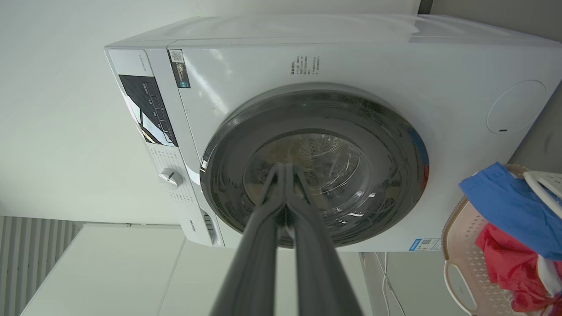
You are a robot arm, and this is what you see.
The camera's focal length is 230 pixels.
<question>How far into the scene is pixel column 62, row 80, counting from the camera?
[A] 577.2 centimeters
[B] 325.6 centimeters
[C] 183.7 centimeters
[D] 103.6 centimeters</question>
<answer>[D] 103.6 centimeters</answer>
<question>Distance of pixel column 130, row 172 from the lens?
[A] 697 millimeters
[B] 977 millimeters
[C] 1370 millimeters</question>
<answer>[C] 1370 millimeters</answer>
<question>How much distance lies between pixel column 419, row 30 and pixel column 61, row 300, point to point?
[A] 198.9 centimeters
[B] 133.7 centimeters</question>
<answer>[A] 198.9 centimeters</answer>
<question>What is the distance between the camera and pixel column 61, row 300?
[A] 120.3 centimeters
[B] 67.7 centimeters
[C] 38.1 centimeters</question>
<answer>[A] 120.3 centimeters</answer>
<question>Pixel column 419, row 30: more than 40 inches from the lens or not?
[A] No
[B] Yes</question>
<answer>[A] No</answer>
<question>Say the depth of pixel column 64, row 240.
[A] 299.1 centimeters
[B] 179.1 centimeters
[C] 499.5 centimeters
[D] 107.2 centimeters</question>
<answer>[B] 179.1 centimeters</answer>
